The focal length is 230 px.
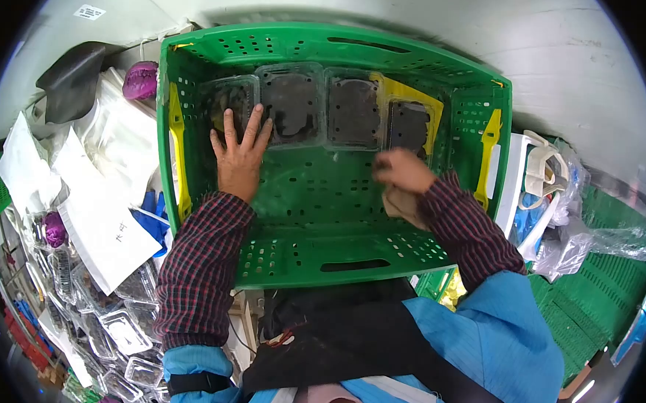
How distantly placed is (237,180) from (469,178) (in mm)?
490

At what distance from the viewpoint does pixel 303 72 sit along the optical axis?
0.38 m

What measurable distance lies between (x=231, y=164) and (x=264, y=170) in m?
0.14

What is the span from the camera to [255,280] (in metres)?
0.36

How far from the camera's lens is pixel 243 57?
1.121 feet

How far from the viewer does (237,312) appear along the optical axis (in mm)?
863

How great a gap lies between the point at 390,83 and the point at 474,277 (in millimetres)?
433

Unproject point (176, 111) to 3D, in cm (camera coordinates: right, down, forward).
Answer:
(-21.9, -14.0, 27.1)

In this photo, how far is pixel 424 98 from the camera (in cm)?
46.7

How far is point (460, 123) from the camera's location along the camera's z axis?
18.30 inches

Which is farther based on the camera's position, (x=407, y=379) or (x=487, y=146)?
(x=487, y=146)

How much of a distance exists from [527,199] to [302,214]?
0.69 meters

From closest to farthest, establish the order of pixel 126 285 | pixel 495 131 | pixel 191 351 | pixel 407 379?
1. pixel 407 379
2. pixel 191 351
3. pixel 495 131
4. pixel 126 285

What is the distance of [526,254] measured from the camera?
1.636 feet

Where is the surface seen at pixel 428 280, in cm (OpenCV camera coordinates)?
(66.8, 49.1, 126.0)

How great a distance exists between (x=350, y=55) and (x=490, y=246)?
0.41 m

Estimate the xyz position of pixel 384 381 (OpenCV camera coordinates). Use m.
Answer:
(0.051, 0.146, 0.137)

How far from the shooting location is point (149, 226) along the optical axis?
1.222ft

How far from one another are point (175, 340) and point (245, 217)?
0.21 metres

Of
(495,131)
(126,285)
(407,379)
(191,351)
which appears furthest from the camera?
(126,285)

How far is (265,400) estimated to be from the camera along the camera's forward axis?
130 mm

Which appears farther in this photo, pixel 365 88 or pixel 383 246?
pixel 383 246

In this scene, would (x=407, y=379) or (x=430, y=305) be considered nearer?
(x=407, y=379)
